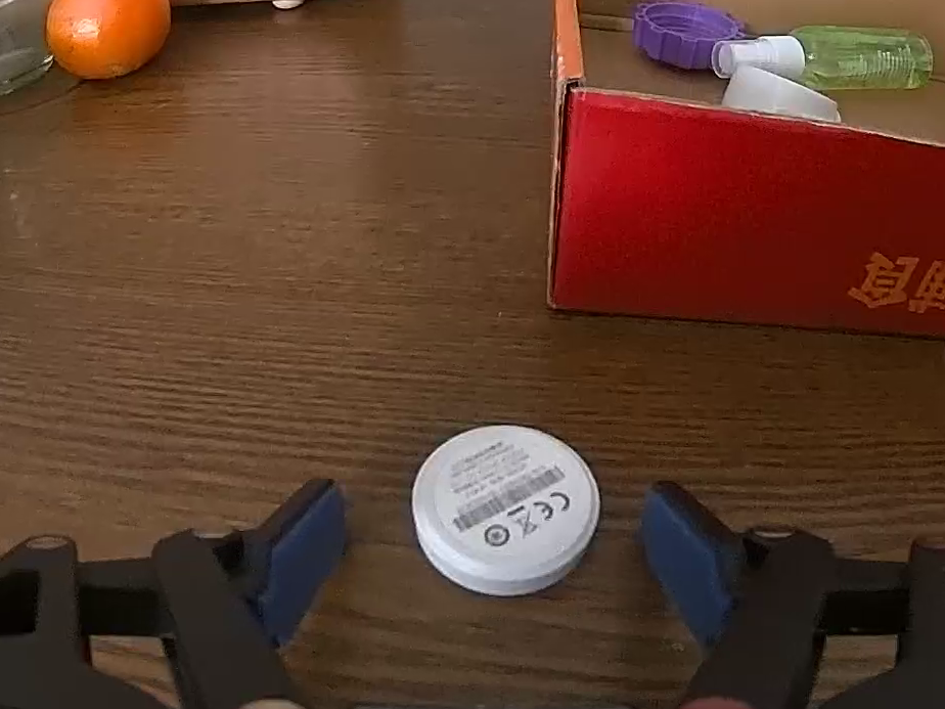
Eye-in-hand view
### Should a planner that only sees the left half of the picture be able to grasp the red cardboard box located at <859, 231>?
no

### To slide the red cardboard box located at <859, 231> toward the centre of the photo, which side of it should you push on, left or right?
right

